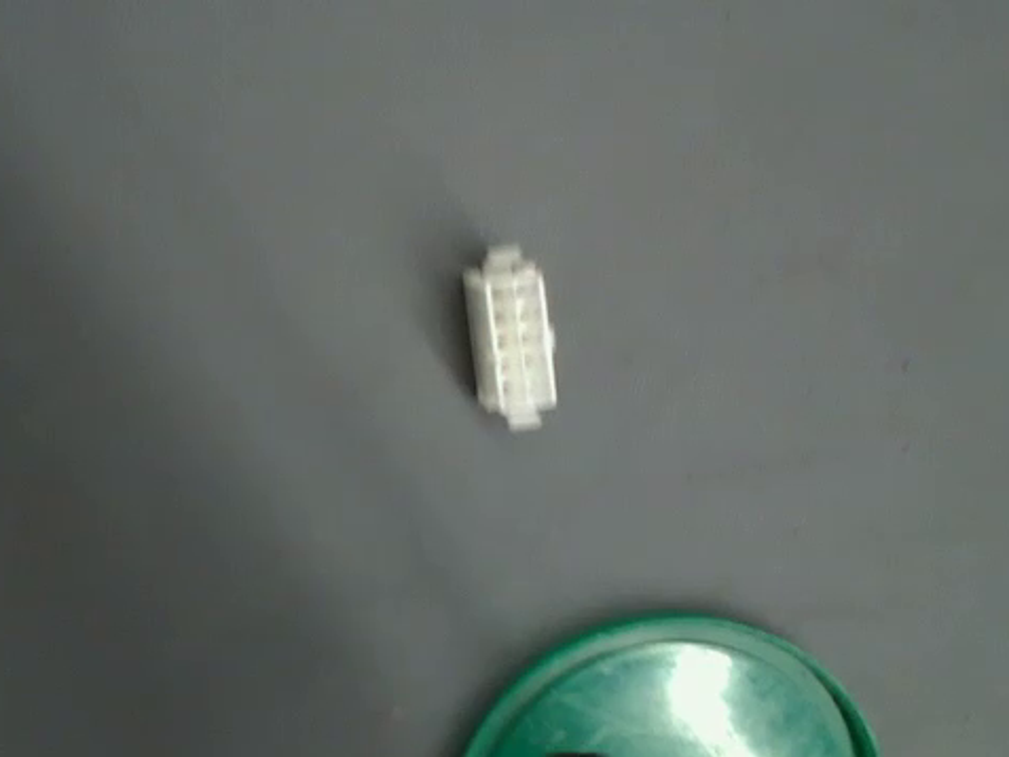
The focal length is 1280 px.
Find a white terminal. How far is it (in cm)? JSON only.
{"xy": [508, 339], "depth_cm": 21.5}
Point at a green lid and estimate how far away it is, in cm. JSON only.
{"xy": [728, 743], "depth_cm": 25.2}
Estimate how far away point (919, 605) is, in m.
0.252
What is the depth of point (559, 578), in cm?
24.7
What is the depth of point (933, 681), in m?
0.255
